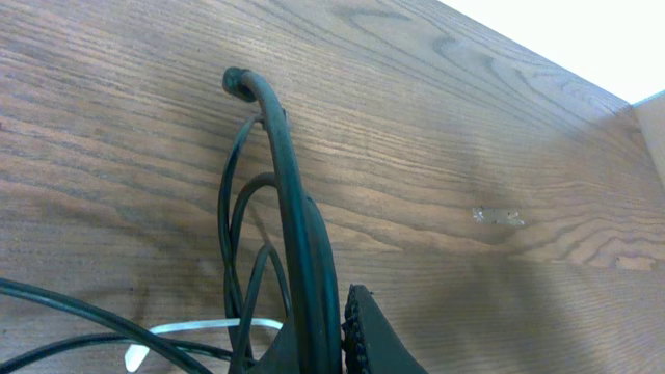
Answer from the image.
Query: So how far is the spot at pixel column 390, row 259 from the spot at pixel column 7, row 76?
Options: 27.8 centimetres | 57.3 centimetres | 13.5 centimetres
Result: 27.8 centimetres
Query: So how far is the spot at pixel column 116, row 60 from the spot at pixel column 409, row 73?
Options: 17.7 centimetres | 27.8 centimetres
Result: 27.8 centimetres
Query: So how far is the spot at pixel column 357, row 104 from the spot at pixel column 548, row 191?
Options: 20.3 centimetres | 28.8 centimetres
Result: 28.8 centimetres
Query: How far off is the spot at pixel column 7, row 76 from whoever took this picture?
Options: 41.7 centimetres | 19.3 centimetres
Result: 19.3 centimetres
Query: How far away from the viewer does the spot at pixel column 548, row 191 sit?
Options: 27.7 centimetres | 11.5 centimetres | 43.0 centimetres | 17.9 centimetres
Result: 43.0 centimetres
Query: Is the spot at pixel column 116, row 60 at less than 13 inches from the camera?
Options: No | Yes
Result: Yes
